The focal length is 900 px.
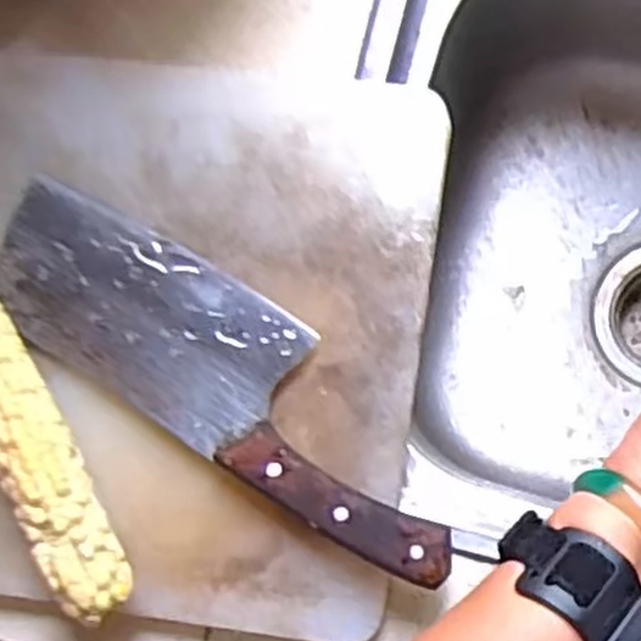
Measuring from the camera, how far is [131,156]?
0.515m

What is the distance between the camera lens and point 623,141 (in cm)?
67.1

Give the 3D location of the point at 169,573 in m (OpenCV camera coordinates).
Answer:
(-0.078, 0.133, 0.462)

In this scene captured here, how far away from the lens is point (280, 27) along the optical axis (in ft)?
1.753

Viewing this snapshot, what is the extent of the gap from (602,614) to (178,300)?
0.900 ft

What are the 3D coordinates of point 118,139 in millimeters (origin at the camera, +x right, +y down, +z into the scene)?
(-107, -95, 519)

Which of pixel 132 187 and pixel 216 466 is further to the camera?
pixel 132 187

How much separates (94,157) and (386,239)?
0.167m

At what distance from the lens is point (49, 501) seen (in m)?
0.444

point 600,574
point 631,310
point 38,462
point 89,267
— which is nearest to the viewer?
point 600,574

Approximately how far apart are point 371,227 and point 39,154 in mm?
190

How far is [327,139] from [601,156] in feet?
0.877

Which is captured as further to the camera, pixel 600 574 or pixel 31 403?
pixel 31 403

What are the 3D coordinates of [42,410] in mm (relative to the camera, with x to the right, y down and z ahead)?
(-139, 48, 466)

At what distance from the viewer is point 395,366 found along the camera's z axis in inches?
18.20

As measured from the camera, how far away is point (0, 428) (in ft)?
1.488

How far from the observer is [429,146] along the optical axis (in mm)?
484

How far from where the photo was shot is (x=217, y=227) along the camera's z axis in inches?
19.52

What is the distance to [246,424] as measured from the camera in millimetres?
461

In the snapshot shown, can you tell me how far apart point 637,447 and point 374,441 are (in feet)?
0.487

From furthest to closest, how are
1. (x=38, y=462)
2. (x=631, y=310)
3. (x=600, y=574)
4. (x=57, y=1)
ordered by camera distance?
(x=631, y=310) → (x=57, y=1) → (x=38, y=462) → (x=600, y=574)

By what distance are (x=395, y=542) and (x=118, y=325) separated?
187mm

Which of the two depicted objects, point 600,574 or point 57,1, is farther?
point 57,1
